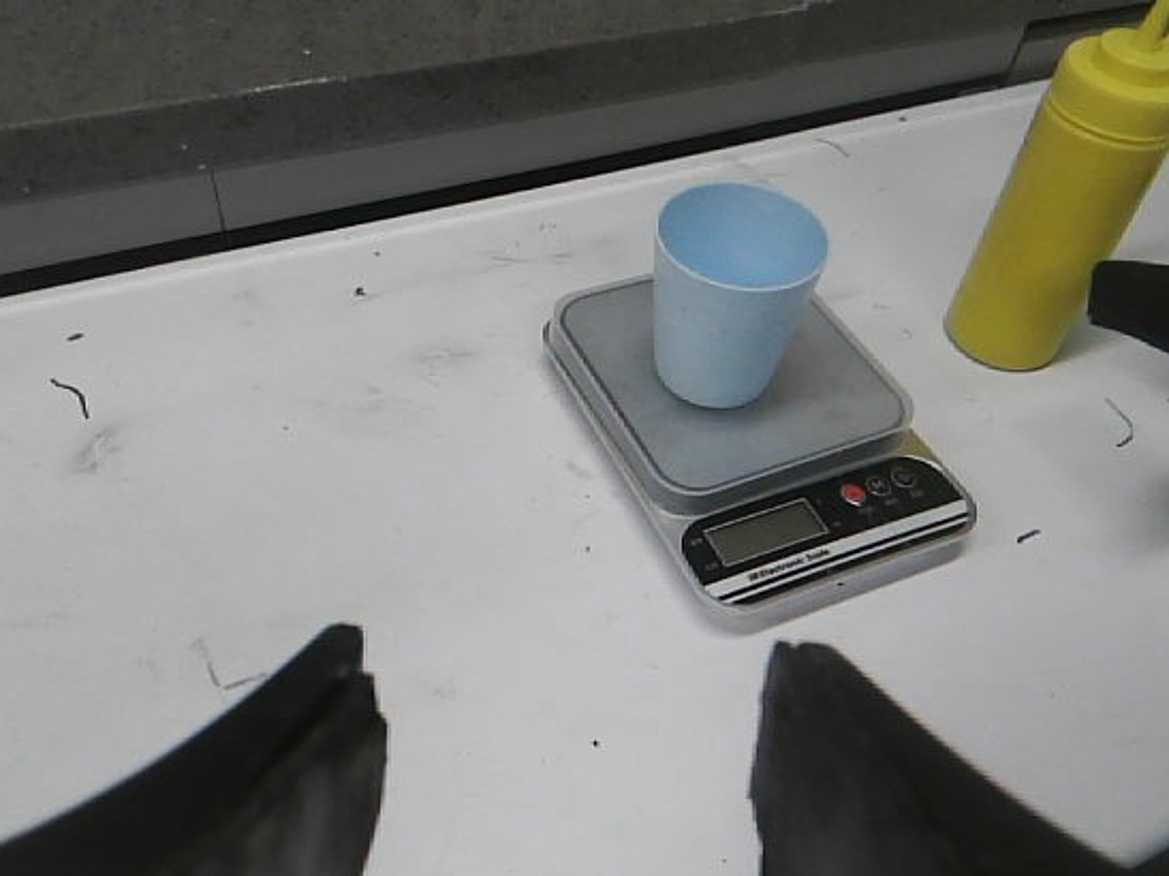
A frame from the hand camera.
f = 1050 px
Prompt: right or left: where does the bottle have to go to get to the scale located at (796,501)?
Response: Left.

Prompt: To bring the cup to the bottle, is the motion to the right or to the left in the image?
Response: Right.

Prompt: if the fingers only open to 5 inches, is the cup too wide for them?
Response: No.

Prompt: Which direction on screen, down or up, brings the scale located at (796,501) to the cup?
Response: Up.

Prompt: Which direction on screen, down or up, brings the scale located at (796,501) to the bottle?
Response: Up.

